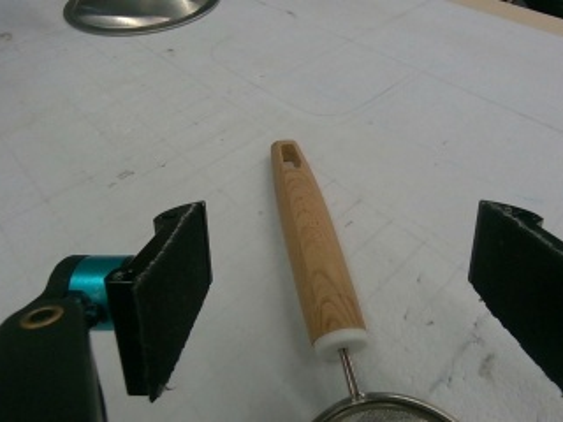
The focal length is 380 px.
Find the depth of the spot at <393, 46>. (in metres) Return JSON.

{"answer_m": 0.305}

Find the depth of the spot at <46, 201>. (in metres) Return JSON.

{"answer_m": 0.210}

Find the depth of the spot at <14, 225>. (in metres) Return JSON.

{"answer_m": 0.200}

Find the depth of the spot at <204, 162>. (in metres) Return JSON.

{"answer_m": 0.224}

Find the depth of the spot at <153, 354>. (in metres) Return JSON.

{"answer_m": 0.071}

